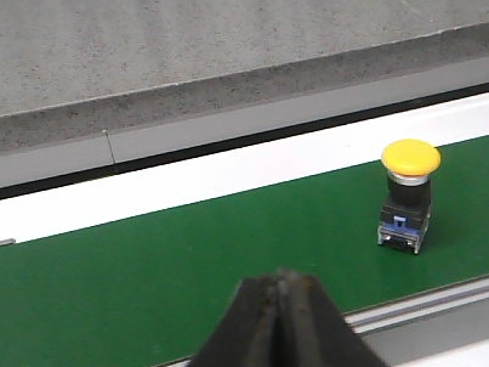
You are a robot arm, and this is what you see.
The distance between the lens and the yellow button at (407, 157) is 39.4 cm.
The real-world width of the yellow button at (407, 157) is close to 3.7 cm.
